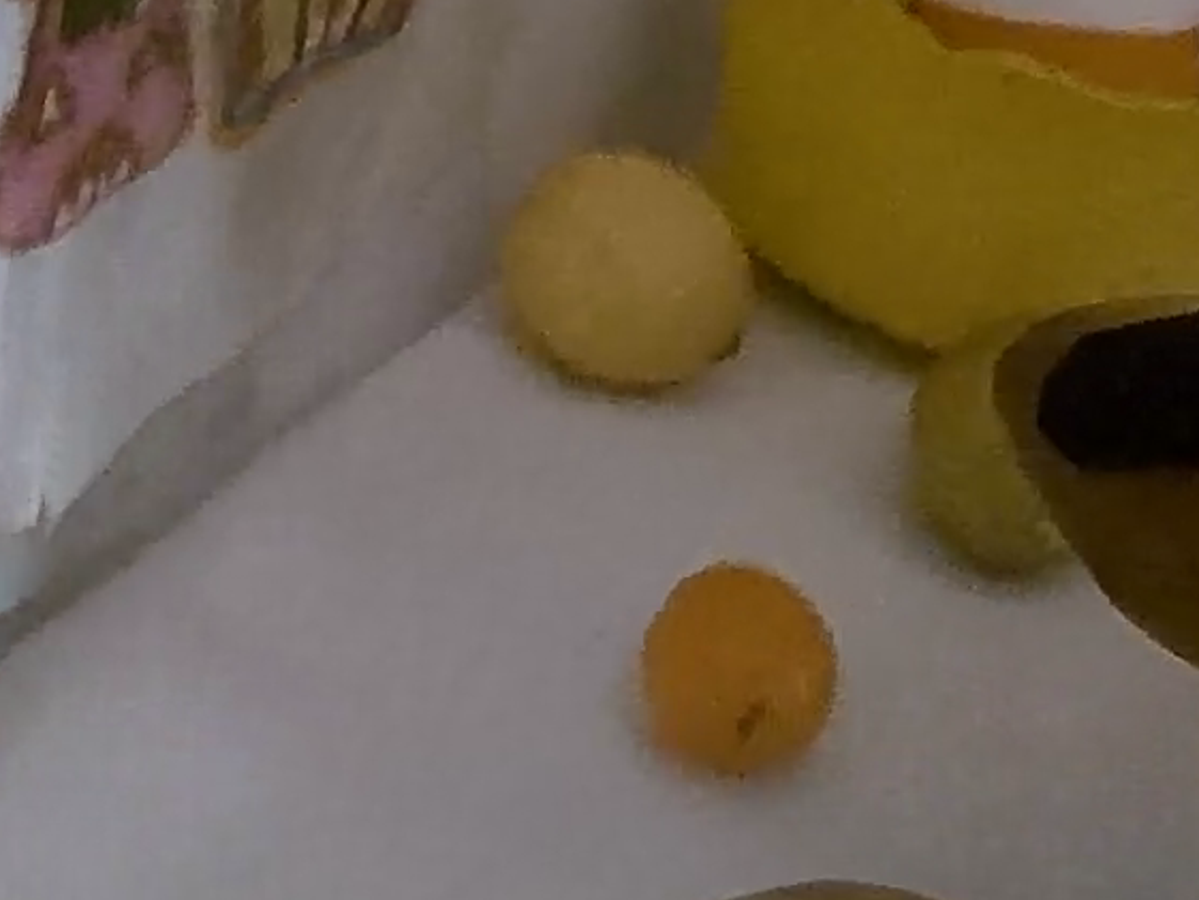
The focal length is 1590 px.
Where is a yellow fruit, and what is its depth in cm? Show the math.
Pixel: (625, 270)
Endpoints: (501, 271), (751, 271)
Apparent size = 751 - 501 = 250 px
True size ≈ 5.9 cm
Depth = focal length × true size / apparent size = 1590 × 5.9 / 250 = 37.5 cm
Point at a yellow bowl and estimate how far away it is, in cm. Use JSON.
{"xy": [945, 193], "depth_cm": 37.8}
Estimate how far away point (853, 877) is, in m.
0.259
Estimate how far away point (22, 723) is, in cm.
23.1
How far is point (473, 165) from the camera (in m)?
0.358
